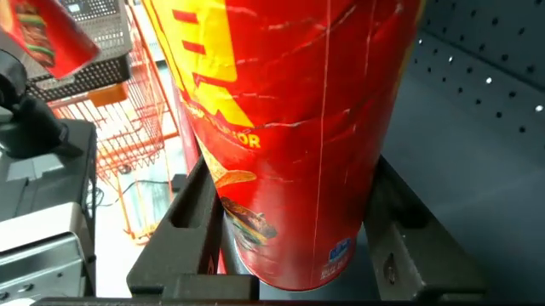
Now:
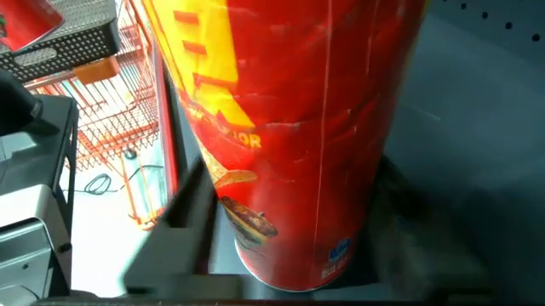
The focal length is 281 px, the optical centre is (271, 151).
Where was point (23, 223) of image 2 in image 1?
[58, 236]
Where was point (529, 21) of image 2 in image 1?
[472, 92]
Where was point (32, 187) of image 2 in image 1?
[64, 204]
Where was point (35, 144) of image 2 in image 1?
[62, 166]
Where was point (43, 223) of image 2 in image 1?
[75, 237]
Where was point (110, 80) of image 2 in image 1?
[120, 103]
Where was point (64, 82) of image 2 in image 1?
[78, 105]
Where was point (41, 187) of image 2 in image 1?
[72, 204]
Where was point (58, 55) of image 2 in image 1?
[76, 81]
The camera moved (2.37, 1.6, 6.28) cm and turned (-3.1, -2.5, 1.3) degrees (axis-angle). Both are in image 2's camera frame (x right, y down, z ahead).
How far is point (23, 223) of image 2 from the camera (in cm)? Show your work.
Same point in image 1: (58, 236)
Lens distortion: small
With the camera's turn undone = (58, 236) rotated by (3.1, 2.5, -1.3) degrees = (81, 222)
Parallax in x = 81 − 23 = 58 px
Pixels from centre = 81 − 271 = -190 px
Depth = (focal length × move right − pixels from centre × move ahead) / parallax = (281 × 2.37 − (-190) × 6.28) / 58 = (665.97 − (-1193.2)) / 58 = 1859.17 / 58 = 32.1 cm
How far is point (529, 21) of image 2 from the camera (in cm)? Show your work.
Same point in image 1: (472, 92)
Lens distortion: small
With the camera's turn undone = (472, 92) rotated by (3.1, 2.5, -1.3) degrees = (492, 69)
Parallax in y = 69 − 21 = 48 px
Pixels from centre = 69 − 151 = -82 px
Depth = (focal length × move down − pixels from centre × move ahead) / parallax = (281 × 1.6 − (-82) × 6.28) / 48 = (449.6 − (-514.96)) / 48 = 964.56 / 48 = 20.1 cm
